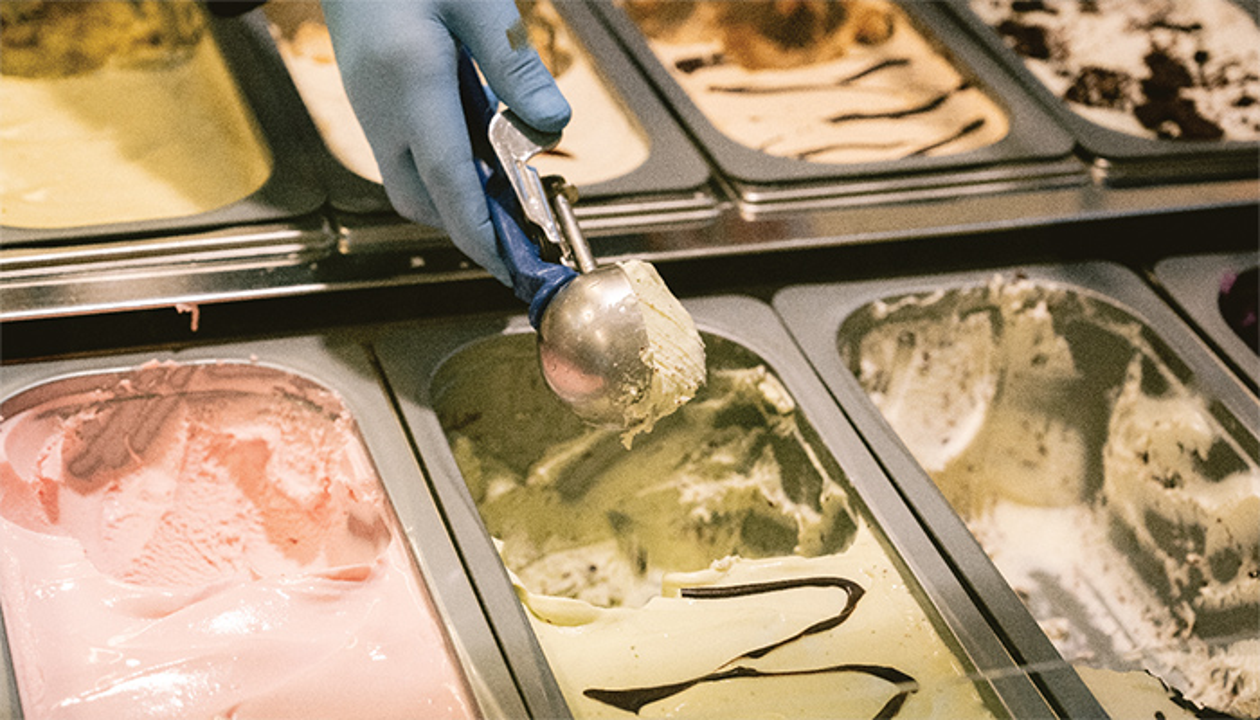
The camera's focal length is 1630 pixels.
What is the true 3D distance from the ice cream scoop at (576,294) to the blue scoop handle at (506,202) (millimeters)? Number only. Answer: 68
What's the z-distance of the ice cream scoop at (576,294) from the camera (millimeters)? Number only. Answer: 545
